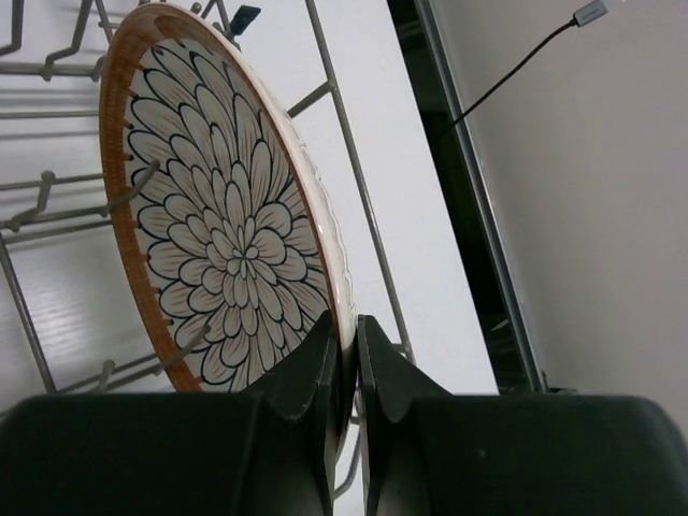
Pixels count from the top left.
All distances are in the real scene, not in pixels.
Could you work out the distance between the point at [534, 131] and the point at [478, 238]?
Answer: ~7.6 inches
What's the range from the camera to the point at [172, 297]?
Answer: ~9.3 inches
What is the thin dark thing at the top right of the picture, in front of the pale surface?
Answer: A black cable with a pale end
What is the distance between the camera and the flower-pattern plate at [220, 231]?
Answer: ~8.0 inches
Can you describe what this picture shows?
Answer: A dark gripper is at the edge of a brown-rimmed plate with a petal pattern, which stands among the grey wires of a rack over a white surface.
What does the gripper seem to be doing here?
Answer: It seems to be placing a plate into a wire rack or taking it out.
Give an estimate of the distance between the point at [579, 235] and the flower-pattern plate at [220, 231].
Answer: ~23.3 inches
